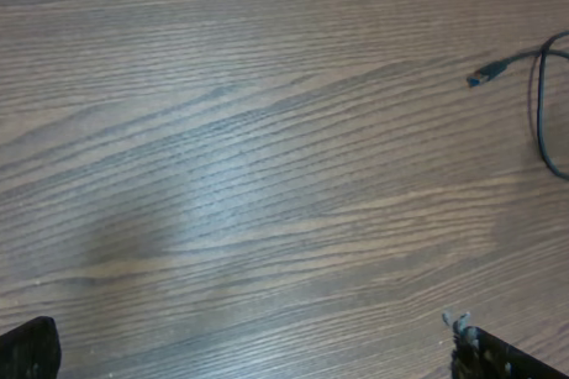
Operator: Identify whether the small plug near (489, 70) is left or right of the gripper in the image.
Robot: right
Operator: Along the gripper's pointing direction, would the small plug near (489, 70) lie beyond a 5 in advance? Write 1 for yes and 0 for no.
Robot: 1
